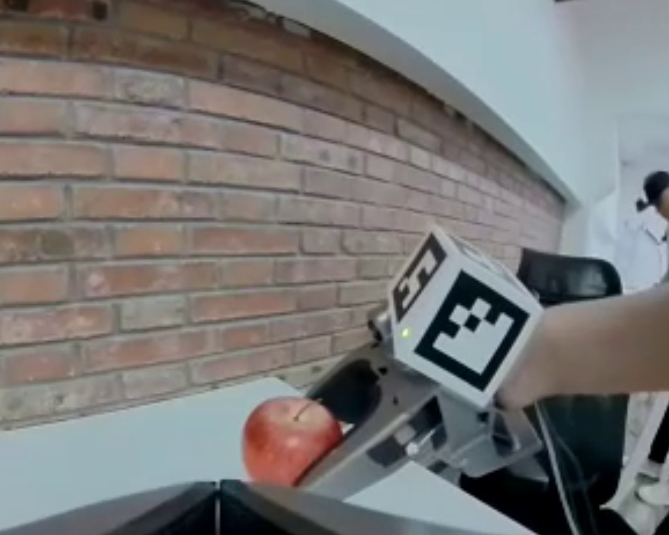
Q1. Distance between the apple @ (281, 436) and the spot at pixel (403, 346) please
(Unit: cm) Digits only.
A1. 10.6

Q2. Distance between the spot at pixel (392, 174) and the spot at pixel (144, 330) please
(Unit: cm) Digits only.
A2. 70.0

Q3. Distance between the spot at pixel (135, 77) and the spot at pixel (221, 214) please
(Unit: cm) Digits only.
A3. 25.7

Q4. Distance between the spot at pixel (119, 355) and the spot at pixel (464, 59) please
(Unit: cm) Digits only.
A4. 103.8

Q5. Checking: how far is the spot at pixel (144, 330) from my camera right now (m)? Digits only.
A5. 0.489

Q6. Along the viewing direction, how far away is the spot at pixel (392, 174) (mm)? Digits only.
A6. 918

